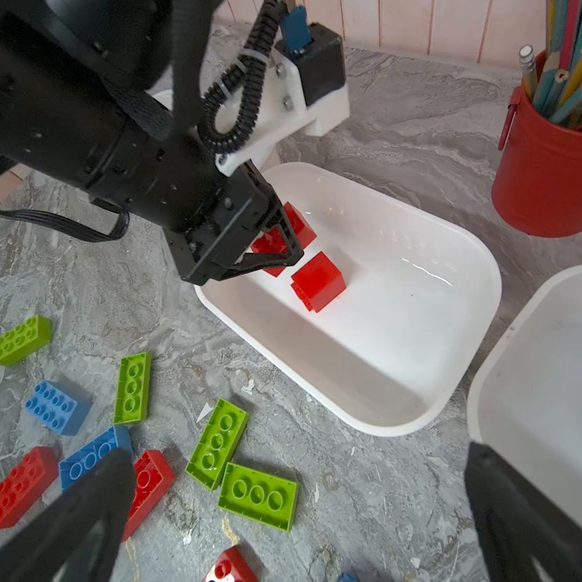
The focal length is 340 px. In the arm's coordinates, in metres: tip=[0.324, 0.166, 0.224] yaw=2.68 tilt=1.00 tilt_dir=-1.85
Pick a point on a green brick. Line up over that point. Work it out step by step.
Green brick: at (227, 421)
Where the gripper would land: (376, 475)
Offset right in the image ~ -0.133 m
Offset up in the image ~ 0.040 m
Image right, in the arm's axes = (cos(yaw), sin(yaw)) = (cos(2.68), sin(2.68)) = (-0.895, 0.445)
Image up, in the arm's axes = (-sin(yaw), cos(yaw)) = (-0.445, -0.895)
Move = offset right * image right + offset up * image up = -0.133 * (-0.895, 0.445) + 0.040 * (-0.445, -0.895) = (0.101, -0.095) m
New position = tip + move = (0.324, 0.166) + (0.101, -0.095) = (0.425, 0.071) m
Distance to move = sqrt(0.101**2 + (-0.095)**2) = 0.139 m
Lined up to begin with (within 0.02 m)? 0.139 >= 0.02, so no
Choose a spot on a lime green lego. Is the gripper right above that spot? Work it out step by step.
Lime green lego: at (135, 366)
Where the gripper would land: (376, 475)
Offset right in the image ~ -0.245 m
Offset up in the image ~ 0.094 m
Image right, in the arm's axes = (cos(yaw), sin(yaw)) = (cos(2.68), sin(2.68)) = (-0.895, 0.445)
Image up, in the arm's axes = (-sin(yaw), cos(yaw)) = (-0.445, -0.895)
Move = offset right * image right + offset up * image up = -0.245 * (-0.895, 0.445) + 0.094 * (-0.445, -0.895) = (0.177, -0.193) m
New position = tip + move = (0.324, 0.166) + (0.177, -0.193) = (0.501, -0.027) m
Distance to move = sqrt(0.177**2 + (-0.193)**2) = 0.262 m
Lined up (within 0.02 m)? 0.262 >= 0.02, so no
